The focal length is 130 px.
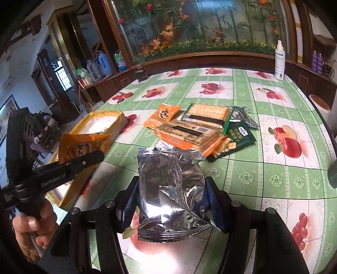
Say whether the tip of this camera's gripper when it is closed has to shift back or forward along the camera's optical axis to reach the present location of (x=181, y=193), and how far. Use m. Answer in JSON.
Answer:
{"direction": "back", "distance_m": 0.035}

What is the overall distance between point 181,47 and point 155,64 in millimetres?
335

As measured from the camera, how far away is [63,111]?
106.54 inches

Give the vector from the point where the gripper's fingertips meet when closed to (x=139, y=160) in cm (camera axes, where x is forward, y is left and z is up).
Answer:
(-1.1, 3.1, 2.3)

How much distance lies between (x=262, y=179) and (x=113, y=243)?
196mm

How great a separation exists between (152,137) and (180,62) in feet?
3.766

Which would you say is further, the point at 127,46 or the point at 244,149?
the point at 127,46

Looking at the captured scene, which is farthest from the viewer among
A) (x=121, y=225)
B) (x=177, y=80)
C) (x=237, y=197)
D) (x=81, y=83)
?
(x=81, y=83)

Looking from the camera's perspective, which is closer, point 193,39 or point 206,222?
point 206,222

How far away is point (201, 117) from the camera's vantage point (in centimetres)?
23.2

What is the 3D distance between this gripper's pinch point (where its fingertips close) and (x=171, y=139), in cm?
9.5

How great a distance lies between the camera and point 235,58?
864 millimetres

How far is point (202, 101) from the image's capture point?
32.8 centimetres

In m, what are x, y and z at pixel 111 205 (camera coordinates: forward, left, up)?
(0.071, 0.039, -0.039)

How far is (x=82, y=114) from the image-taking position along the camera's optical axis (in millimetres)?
2149

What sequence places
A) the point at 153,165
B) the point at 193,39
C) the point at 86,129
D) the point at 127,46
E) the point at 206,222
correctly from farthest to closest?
the point at 127,46 → the point at 193,39 → the point at 86,129 → the point at 153,165 → the point at 206,222

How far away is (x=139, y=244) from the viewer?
0.136m

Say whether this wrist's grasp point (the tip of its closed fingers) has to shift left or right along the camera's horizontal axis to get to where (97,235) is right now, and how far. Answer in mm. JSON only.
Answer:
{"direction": "left", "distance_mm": 38}

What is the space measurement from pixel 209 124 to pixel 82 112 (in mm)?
2851

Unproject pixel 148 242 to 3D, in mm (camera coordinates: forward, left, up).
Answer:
(136, 31, -131)

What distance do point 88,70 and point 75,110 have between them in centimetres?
240.7

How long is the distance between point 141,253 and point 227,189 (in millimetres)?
150

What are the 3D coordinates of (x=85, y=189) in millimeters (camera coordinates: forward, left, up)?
(221, 184, -95)

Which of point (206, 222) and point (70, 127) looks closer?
point (206, 222)

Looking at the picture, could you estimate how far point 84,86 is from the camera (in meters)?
1.573

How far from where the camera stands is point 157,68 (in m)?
1.212

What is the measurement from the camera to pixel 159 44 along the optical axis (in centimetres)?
102.6
